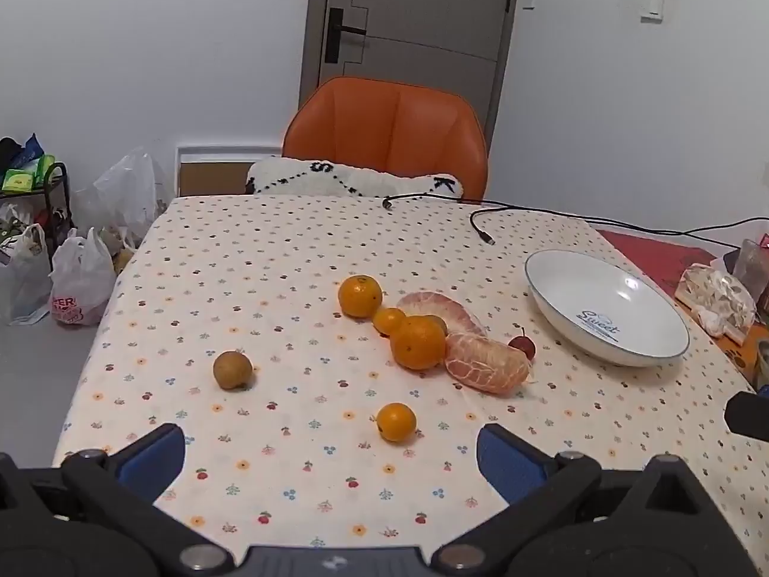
On the screen, to get to the dotted cloth seen at (289, 460), which vertical direction does the brown round fruit seen at (233, 369) need to take?
(A) up
(B) down
(B)
i need to know: does the white bowl seen at (597, 304) go farther from the camera or closer to the camera when it's moved to the brown round fruit seen at (233, 369)?
(A) closer
(B) farther
(A)
How do I get the white bowl seen at (597, 304) to the location of the dotted cloth seen at (289, 460)? Answer in camera directions: left/right, up/down, forward/back.
(A) 0.336 m to the right, 0.106 m up, 0.192 m back
(B) 0.336 m to the right, 0.106 m down, 0.192 m back
(C) 0.336 m to the left, 0.106 m up, 0.192 m back
(D) 0.336 m to the left, 0.106 m down, 0.192 m back
(D)
In the camera view, which way is the white bowl seen at (597, 304) from the brown round fruit seen at (233, 369): left or right?
(A) right
(B) left
(A)
